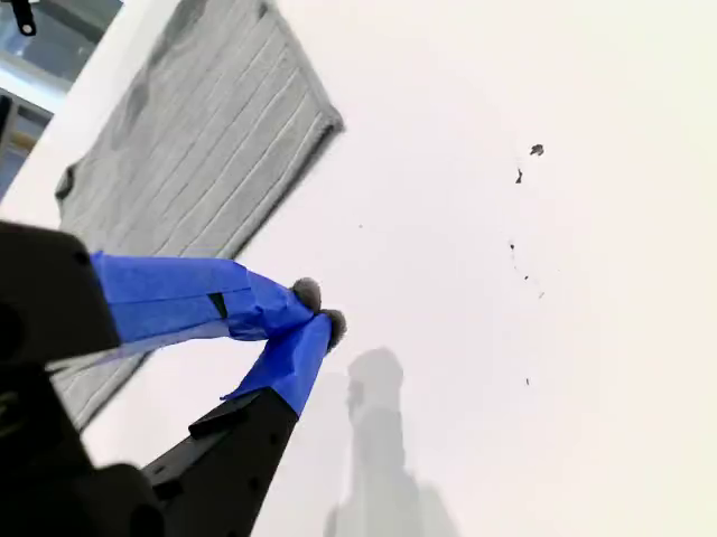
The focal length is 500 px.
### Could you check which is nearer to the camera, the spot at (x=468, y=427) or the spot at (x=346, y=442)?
the spot at (x=468, y=427)

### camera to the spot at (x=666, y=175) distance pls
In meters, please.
~0.122 m

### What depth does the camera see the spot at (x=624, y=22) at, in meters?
~0.145 m

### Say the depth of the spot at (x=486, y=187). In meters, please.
~0.159 m

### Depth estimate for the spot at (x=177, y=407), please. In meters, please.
~0.240 m

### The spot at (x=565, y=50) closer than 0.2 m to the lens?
yes

